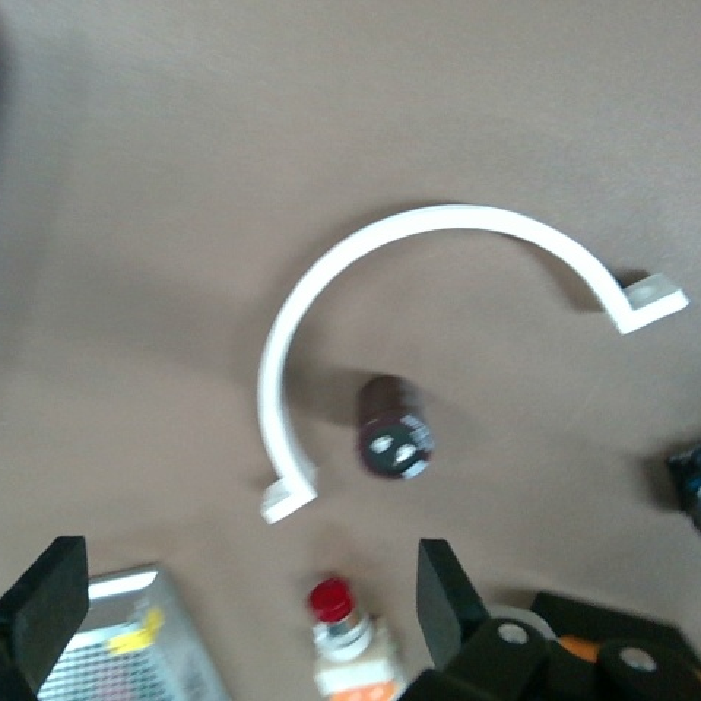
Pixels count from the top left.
Input: Suppose an object were set at the exact midpoint of the capacitor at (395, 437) and the white curved clip. Would it show up left of the capacitor in the image?
Output: no
Input: Shifting the capacitor which way, right or left in the camera view, would widen the horizontal gap between it and the white curved clip?
Output: left
